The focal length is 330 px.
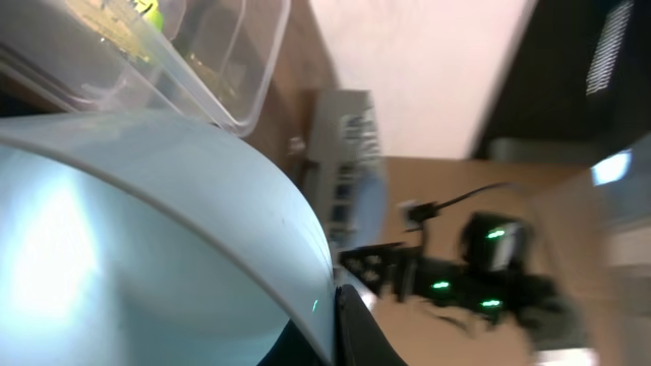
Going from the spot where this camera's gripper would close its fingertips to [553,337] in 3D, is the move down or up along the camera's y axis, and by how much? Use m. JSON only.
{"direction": "down", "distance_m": 0.133}

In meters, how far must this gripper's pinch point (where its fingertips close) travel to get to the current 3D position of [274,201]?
0.034

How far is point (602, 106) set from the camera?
0.763 meters

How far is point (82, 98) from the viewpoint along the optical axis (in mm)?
201

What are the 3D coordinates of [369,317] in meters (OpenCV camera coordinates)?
(0.009, 0.029, 0.070)

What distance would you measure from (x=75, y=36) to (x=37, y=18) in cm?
2.0

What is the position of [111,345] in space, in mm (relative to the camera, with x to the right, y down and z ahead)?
(-77, 57, 116)

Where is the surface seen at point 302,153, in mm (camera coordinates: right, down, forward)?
(-45, -53, 584)

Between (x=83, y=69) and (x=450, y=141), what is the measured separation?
950mm

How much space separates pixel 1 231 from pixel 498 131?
3.304 ft

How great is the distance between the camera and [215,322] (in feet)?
0.430

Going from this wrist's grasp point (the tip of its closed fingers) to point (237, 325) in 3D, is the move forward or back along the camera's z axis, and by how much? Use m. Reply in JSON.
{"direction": "forward", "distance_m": 0.033}

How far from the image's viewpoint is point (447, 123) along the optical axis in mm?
901

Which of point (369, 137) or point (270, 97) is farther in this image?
point (369, 137)

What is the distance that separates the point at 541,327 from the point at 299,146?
406 millimetres

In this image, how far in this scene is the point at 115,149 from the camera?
0.061 m

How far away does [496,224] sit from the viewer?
1.217 ft

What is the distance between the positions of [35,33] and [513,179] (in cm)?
110.0

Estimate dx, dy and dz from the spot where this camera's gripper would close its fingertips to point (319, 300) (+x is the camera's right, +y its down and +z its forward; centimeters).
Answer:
(-0.1, -0.8, -2.2)

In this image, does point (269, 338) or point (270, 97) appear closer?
point (269, 338)

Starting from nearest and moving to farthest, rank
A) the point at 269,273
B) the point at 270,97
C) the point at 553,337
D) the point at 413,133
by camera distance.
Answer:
the point at 269,273
the point at 553,337
the point at 270,97
the point at 413,133

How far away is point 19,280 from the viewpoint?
0.096m

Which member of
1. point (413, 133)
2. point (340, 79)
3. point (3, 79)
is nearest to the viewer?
point (3, 79)

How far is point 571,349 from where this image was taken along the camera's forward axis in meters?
0.357

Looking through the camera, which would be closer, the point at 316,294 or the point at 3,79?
the point at 316,294

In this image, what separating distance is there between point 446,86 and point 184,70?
2.320 feet

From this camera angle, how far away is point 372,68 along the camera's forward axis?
0.722m
